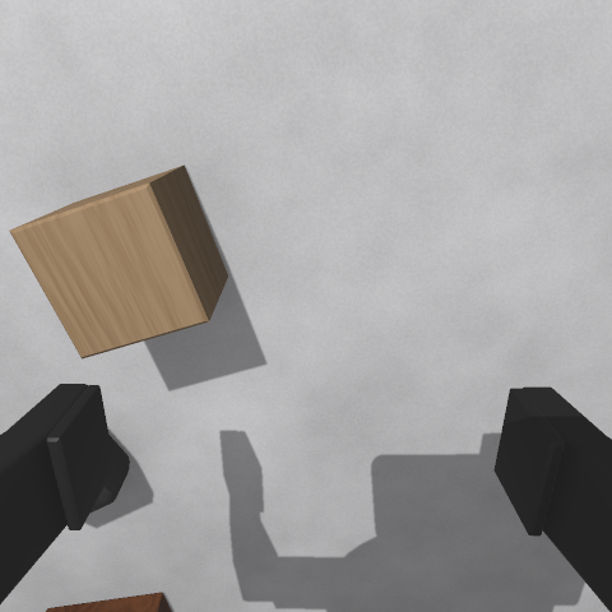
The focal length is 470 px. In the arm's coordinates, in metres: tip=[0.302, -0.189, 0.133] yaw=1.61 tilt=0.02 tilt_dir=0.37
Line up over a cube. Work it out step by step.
Cube: at (126, 263)
Going straight down, the gripper lands at: (302, 308)
Error right in the picture ≈ -0.042 m
Error up in the picture ≈ 0.028 m
Picture right, in the arm's axes = (cos(yaw), sin(yaw)) = (cos(1.61), sin(1.61)) = (-0.039, 0.999)
Picture up, in the arm's axes = (-sin(yaw), cos(yaw)) = (-0.999, -0.039)
Move = error right * picture right + error up * picture up = -0.042 * (-0.039, 0.999) + 0.028 * (-0.999, -0.039) = (-0.026, -0.043) m
New position = tip + move = (0.302, -0.189) + (-0.026, -0.043) = (0.276, -0.232) m
Length of the move = sqrt((-0.026)^2 + (-0.043)^2) = 0.050 m
Lined up before the move (within 0.02 m)? 0.050 >= 0.02, so no
